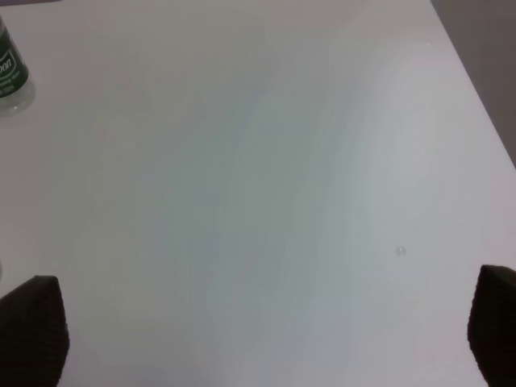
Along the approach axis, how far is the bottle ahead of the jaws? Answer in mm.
359
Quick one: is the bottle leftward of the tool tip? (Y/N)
Y
